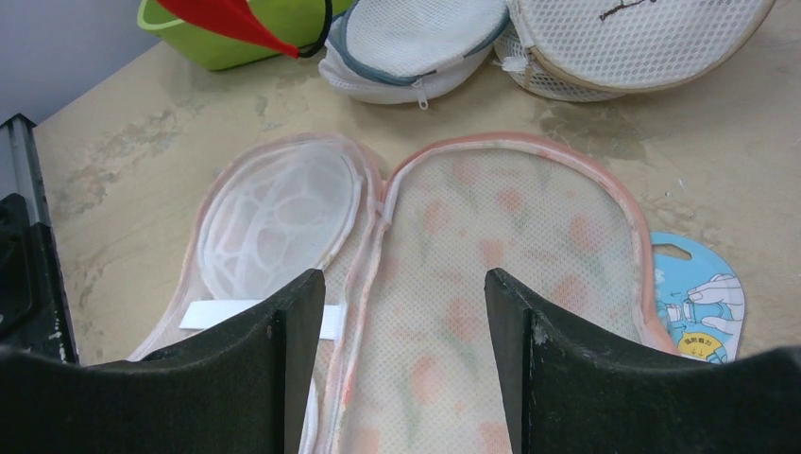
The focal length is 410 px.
1. Would panning the wrist camera slightly right bring the green plastic tub at <215, 46> nearer the image centre?
no
2. If the green plastic tub at <215, 46> were pushed to the right in the image, would it end up nearer the photo's centre?
yes
